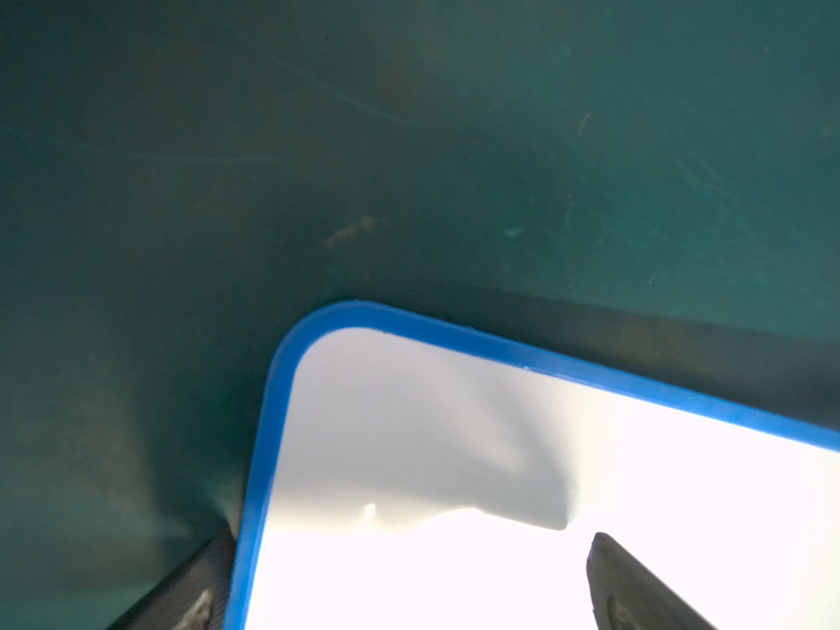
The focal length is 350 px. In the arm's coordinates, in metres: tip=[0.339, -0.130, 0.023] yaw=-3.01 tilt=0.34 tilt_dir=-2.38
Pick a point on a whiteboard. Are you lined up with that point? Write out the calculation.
Whiteboard: pixel (453, 451)
Going straight down, the gripper lands at: (410, 535)
Gap right in the image ≈ 0.012 m
Gap up in the image ≈ 0.021 m
Image right, in the arm's axes = (cos(yaw), sin(yaw)) = (cos(-3.01), sin(-3.01)) = (-0.991, -0.131)
Image up, in the arm's axes = (-sin(yaw), cos(yaw)) = (0.131, -0.991)
Move = gap right × image right + gap up × image up = 0.012 × (-0.991, -0.131) + 0.021 × (0.131, -0.991) = (-0.009, -0.022) m
New position = tip + move = (0.339, -0.130) + (-0.009, -0.022) = (0.330, -0.152) m
Length of the move = √((-0.009)² + (-0.022)²) = 0.024 m
Lined up (within 0.02 m)? 0.024 ≥ 0.02, so no
